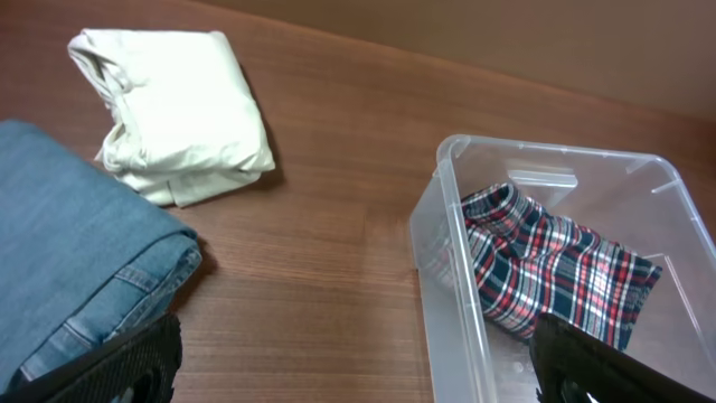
> Up or down in the image: which way must the cream garment at pixel x=179, y=112 move to reach the container at pixel x=449, y=224?
down
> In image coordinates, is the container at pixel x=449, y=224 located right or left of the cream garment at pixel x=179, y=112?
right
